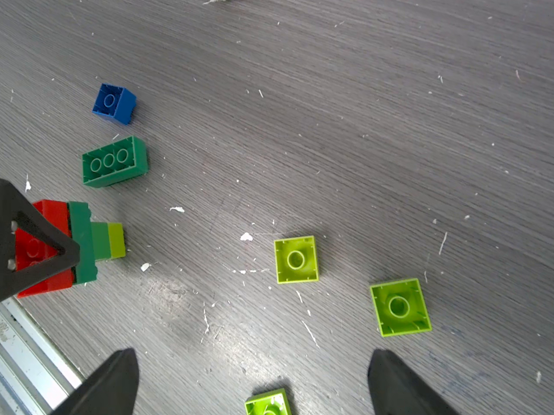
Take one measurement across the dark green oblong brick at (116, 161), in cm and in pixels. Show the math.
Actual size: about 7.0 cm
Edges: (82, 172), (147, 152)
Size in pixels = sqrt((147 - 82)^2 + (172 - 152)^2) = 68 px
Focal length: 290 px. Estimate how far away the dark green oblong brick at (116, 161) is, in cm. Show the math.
Depth = focal length * actual size / size in pixels = 290 * 7.0 / 68 = 29.9 cm
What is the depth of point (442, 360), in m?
0.203
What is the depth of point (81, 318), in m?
0.294
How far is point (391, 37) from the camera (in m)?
0.252
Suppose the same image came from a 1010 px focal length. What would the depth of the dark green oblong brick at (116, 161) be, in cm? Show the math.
Depth = focal length * actual size / size in pixels = 1010 * 7.0 / 68 = 104.0 cm
